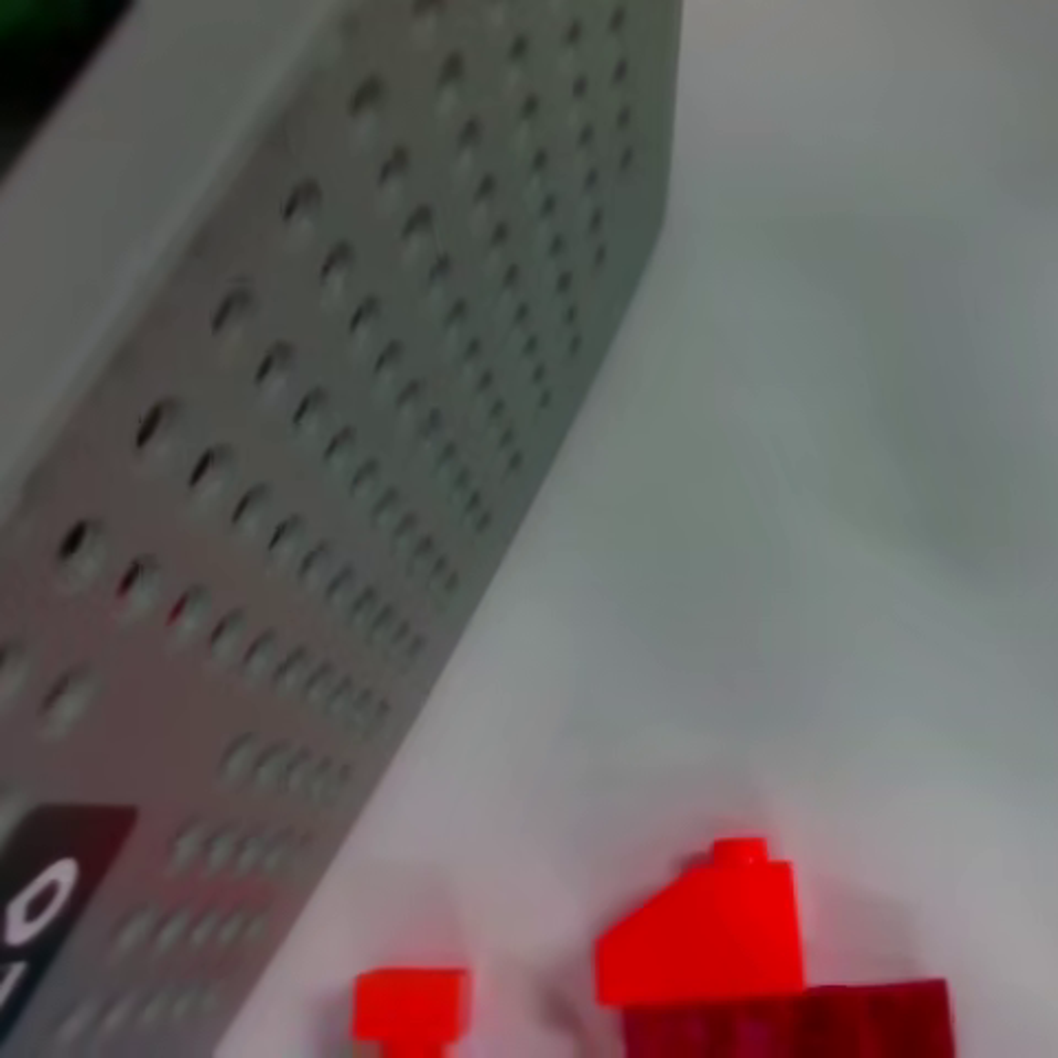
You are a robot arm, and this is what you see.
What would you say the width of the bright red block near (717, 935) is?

1.9 cm

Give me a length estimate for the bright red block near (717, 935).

2.8 cm

